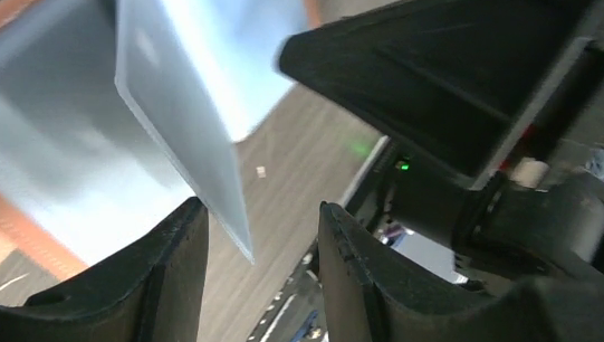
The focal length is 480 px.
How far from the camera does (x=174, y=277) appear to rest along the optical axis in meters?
0.095

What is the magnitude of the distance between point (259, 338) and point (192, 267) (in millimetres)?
218

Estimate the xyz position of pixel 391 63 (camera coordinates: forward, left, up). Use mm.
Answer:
(158, -29, 35)

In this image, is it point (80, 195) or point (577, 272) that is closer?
point (80, 195)

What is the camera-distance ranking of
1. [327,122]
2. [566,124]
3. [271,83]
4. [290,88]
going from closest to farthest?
[566,124]
[271,83]
[290,88]
[327,122]

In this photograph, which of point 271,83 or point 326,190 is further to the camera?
point 326,190

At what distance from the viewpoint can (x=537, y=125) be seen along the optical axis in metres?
0.156

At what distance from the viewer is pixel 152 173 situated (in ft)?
0.601

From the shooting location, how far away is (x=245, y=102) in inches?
7.73

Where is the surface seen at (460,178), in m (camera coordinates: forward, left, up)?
(0.156, -0.049, -0.002)

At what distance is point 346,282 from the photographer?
0.094 m

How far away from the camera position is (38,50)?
131 mm

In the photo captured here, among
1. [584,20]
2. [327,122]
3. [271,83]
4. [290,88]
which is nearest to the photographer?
[584,20]

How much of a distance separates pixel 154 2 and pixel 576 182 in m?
0.267

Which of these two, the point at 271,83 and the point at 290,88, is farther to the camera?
the point at 290,88

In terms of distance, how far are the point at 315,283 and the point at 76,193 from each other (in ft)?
0.728

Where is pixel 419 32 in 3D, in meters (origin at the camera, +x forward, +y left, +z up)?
(0.152, -0.036, 0.043)

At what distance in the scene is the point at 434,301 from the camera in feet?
0.231

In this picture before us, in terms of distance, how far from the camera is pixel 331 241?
113 mm

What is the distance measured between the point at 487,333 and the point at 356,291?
41 mm

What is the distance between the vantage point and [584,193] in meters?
0.297

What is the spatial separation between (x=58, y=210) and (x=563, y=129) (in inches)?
6.38
